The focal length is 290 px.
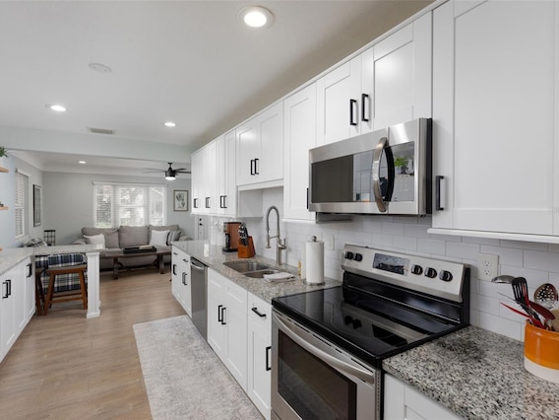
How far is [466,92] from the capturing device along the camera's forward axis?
3.71 ft

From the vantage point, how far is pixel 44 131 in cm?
392

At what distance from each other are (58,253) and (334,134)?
3.96 meters

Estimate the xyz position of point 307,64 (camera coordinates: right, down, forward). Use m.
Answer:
(0.22, -1.14, 2.31)

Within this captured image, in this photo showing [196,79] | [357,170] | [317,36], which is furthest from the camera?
[196,79]

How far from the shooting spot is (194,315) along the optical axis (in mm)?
3264

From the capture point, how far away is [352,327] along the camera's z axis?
1.38 meters

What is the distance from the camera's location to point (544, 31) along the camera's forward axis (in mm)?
944

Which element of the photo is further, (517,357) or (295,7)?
(295,7)

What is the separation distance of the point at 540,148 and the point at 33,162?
24.9 ft

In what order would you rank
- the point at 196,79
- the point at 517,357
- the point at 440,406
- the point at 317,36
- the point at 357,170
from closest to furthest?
the point at 440,406 < the point at 517,357 < the point at 357,170 < the point at 317,36 < the point at 196,79

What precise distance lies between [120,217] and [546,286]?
27.3 ft

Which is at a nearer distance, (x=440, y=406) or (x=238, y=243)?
(x=440, y=406)

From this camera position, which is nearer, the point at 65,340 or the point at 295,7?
the point at 295,7

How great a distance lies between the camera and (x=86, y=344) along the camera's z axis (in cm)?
308

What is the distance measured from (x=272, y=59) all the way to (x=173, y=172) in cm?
380

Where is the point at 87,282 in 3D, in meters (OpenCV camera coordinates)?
(-2.71, 1.02, 4.03)

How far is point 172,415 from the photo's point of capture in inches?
79.8

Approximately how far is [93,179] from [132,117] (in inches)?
189

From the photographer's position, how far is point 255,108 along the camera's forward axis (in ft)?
10.6

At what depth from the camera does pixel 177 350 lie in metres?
2.94

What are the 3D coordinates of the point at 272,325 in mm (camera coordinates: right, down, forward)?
(-46, 685, 1738)

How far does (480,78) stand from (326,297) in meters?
1.32
